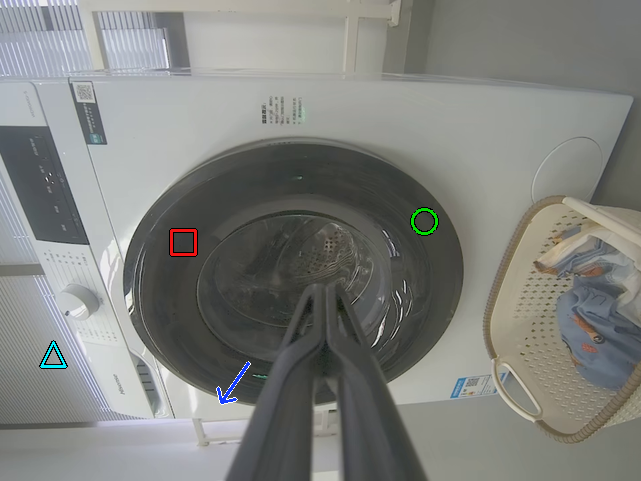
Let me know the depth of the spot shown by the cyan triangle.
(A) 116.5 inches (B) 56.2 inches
B
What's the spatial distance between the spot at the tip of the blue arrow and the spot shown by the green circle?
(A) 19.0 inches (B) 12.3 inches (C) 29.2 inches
A
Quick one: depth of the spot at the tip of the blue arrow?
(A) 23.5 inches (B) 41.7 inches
A
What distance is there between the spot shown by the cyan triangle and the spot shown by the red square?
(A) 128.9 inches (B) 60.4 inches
B
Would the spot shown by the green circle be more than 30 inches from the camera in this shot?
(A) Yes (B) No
B
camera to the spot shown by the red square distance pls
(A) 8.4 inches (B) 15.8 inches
B
